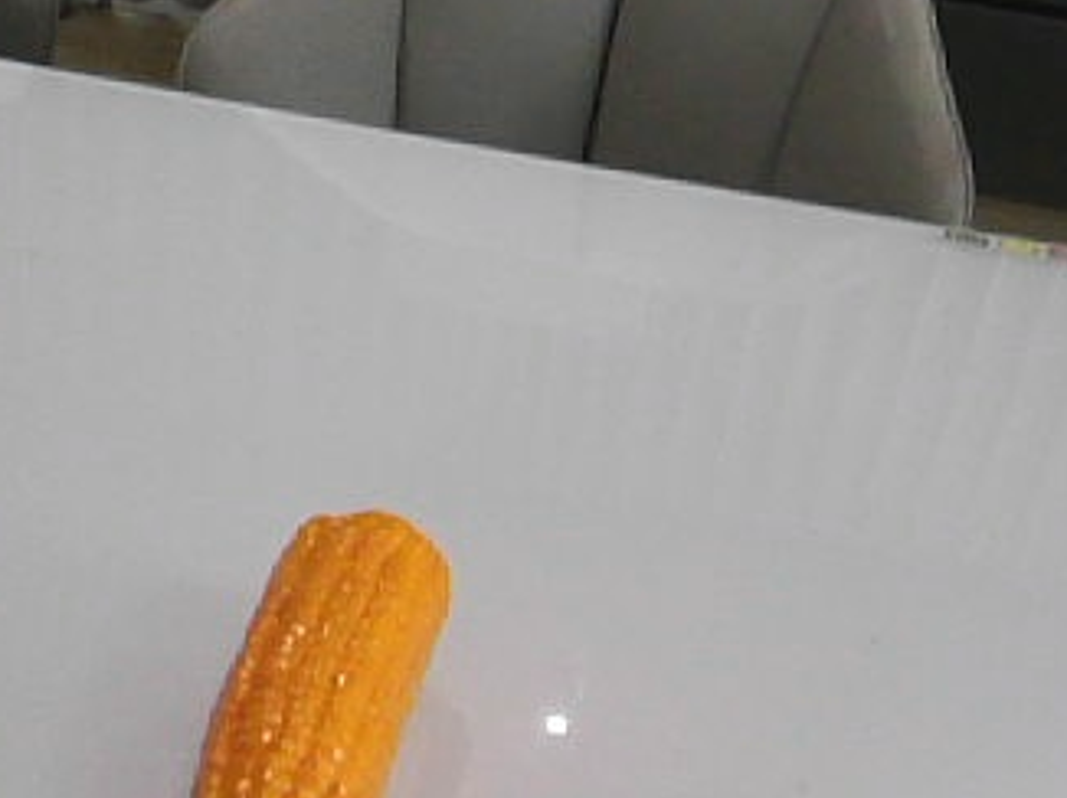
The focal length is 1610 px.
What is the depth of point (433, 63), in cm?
103.1
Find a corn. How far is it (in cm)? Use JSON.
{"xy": [328, 668], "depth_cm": 37.0}
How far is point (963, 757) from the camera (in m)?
0.449
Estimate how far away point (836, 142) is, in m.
0.976
